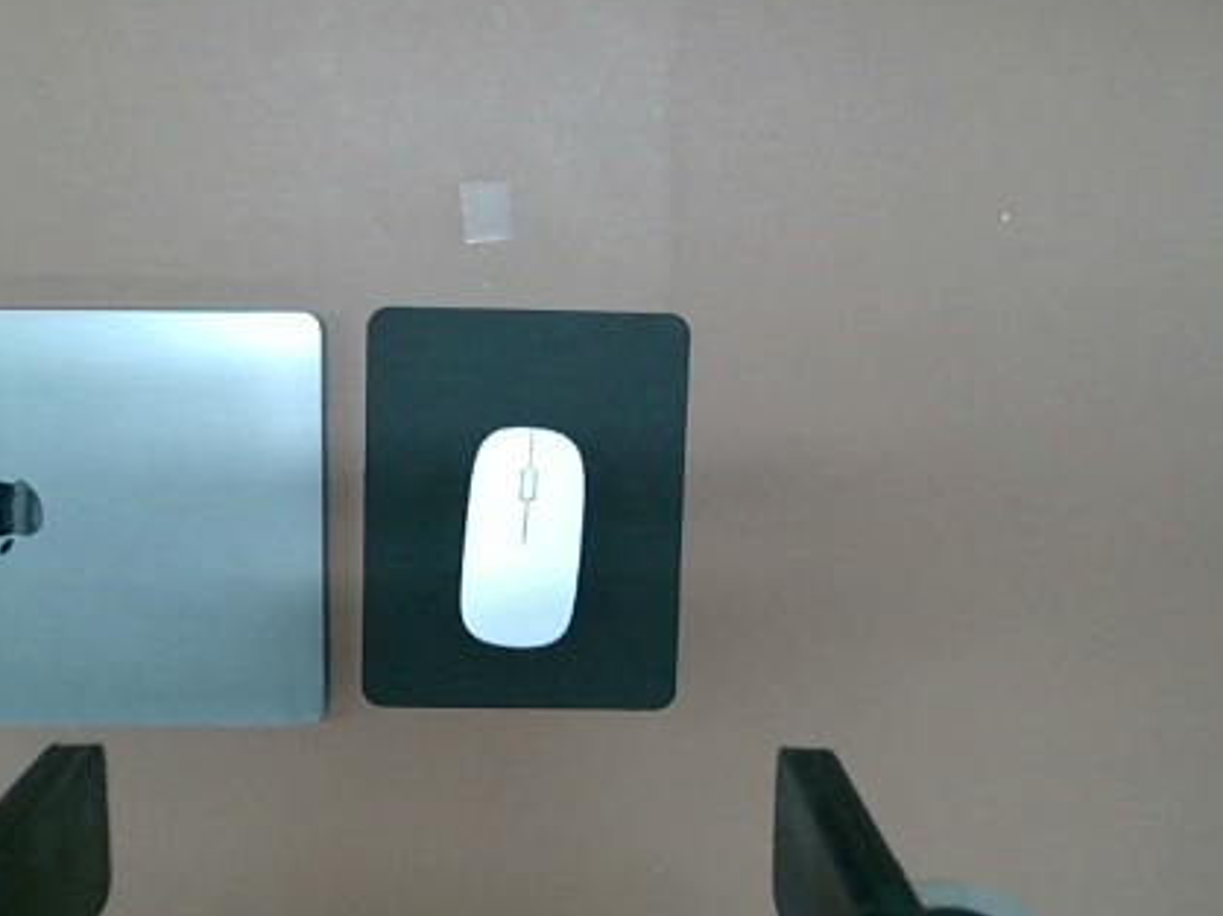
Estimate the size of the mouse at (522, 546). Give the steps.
True size ≈ 11.3 cm
Opposite edges: (514, 648), (532, 429)
Size in pixels = sqrt((532 - 514)^2 + (648 - 429)^2) = 220 px
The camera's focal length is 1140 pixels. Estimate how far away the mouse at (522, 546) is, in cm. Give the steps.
Distance from the camera = focal length * true size / size in pixels = 1140 * 11.3 / 220 = 58.6 cm
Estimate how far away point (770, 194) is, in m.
0.576
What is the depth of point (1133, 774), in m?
0.606
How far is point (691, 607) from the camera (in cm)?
59.1
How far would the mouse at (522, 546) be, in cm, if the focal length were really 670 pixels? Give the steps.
Distance from the camera = focal length * true size / size in pixels = 670 * 11.3 / 220 = 34.4 cm
